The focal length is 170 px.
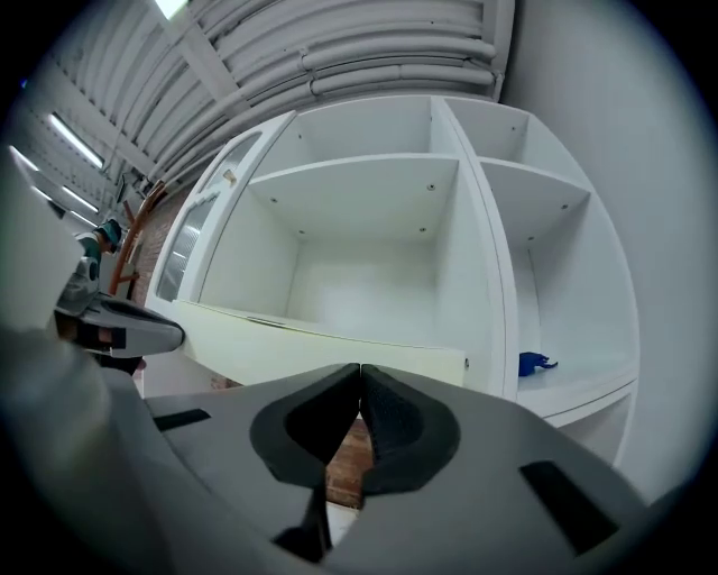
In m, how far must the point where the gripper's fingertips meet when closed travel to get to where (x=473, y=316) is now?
0.149

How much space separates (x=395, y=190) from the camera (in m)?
0.277

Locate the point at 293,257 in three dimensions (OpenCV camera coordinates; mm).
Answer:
(-196, -72, 469)

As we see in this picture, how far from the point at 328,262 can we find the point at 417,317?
0.277 metres

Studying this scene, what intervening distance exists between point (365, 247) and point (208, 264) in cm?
35.9

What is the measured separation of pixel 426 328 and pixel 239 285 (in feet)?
1.346

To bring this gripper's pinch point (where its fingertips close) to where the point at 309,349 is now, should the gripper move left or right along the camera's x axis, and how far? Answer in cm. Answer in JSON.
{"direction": "left", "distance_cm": 4.2}

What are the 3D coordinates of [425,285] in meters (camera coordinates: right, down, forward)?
(0.156, 0.008, 0.394)

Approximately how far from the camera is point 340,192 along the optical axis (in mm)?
298

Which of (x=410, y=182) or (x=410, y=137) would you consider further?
(x=410, y=137)

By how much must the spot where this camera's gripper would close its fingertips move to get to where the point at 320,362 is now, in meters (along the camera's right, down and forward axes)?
(-0.031, 0.021, 0.041)

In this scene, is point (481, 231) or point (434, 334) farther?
point (434, 334)

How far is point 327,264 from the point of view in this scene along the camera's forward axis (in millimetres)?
465

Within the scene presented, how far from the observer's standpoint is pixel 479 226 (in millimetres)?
161

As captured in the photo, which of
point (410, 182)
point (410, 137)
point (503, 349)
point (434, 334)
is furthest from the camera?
point (410, 137)

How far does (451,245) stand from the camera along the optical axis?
0.265 m

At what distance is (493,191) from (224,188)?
0.519m

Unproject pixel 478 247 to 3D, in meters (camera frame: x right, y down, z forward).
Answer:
(0.130, -0.039, 0.164)

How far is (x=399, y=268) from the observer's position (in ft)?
1.375

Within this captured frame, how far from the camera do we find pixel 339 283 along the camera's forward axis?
0.441 m

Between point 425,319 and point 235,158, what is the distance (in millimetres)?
676

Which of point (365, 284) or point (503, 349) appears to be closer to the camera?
point (503, 349)

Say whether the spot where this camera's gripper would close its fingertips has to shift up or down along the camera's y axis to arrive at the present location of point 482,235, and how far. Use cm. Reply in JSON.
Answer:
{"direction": "up", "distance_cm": 10.4}

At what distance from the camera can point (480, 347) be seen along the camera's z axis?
5.66 inches

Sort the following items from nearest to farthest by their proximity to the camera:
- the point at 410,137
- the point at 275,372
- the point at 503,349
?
the point at 503,349 < the point at 275,372 < the point at 410,137

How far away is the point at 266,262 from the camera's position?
1.207ft

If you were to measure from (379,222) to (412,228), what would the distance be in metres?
0.078
